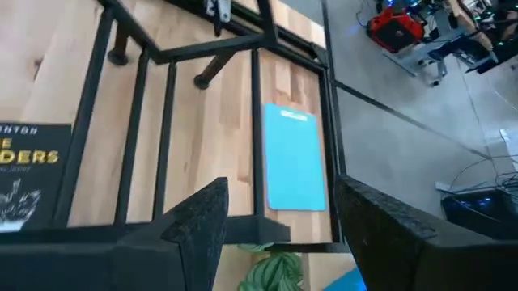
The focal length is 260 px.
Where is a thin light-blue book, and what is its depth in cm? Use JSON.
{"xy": [295, 185], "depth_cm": 53.4}
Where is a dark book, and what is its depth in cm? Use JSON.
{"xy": [33, 142], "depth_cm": 30.3}
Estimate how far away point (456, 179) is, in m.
2.919
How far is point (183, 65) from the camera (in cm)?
47.1
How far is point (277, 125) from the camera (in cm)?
55.6
